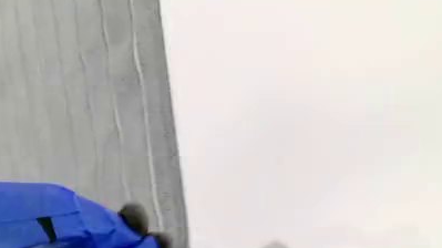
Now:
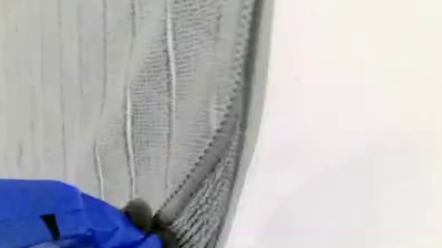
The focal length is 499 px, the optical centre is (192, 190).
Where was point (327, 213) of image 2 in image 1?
[211, 201]
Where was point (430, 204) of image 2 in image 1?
[252, 186]
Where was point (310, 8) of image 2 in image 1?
[186, 98]
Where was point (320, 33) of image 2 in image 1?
[193, 110]
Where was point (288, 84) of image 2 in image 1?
[182, 137]
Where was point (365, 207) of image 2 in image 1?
[227, 194]
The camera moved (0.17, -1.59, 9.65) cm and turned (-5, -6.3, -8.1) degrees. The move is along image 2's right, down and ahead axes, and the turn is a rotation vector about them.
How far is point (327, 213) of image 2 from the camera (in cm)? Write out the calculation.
Match in image 1: (211, 201)
Lens distortion: small
Without the rotation = (211, 201) rotated by (5, 6.3, 8.1) degrees = (268, 164)
Shift in x = 268 - 327 = -59 px
Pixels from centre = 268 - 192 = 76 px
Depth = (focal length * move right - pixels from centre * move ahead) / shift = (499 * 0.17 - 76 * 9.65) / (-59) = (84.83 - 733.4) / (-59) = -648.57 / (-59) = 11.0 cm
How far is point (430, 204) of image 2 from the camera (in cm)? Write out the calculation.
Match in image 1: (252, 186)
Lens distortion: small
Without the rotation = (252, 186) rotated by (5, 6.3, 8.1) degrees = (312, 155)
Shift in x = 312 - 430 = -118 px
Pixels from centre = 312 - 192 = 120 px
Depth = (focal length * move right - pixels from centre * move ahead) / shift = (499 * 0.17 - 120 * 9.65) / (-118) = (84.83 - 1158) / (-118) = -1073.17 / (-118) = 9.1 cm
